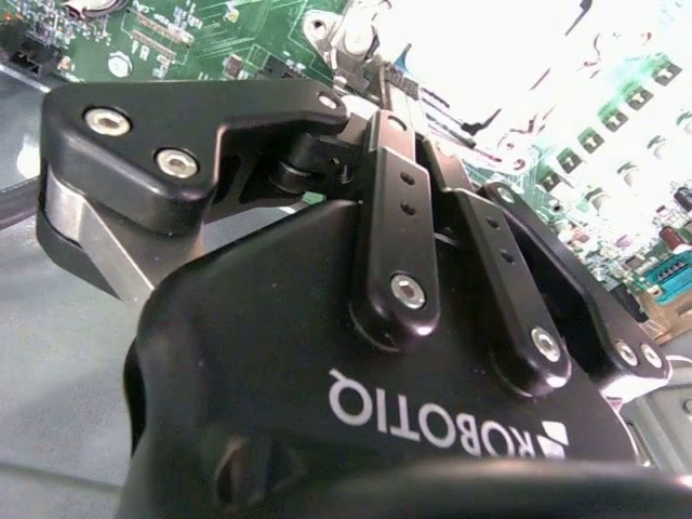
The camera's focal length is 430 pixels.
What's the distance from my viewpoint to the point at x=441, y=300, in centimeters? 7.6
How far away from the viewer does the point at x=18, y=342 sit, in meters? 0.091
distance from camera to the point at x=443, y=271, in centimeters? 8.3
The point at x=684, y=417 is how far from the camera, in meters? 0.173
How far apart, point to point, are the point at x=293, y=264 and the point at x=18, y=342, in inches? 2.7
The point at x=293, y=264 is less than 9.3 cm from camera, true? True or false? true
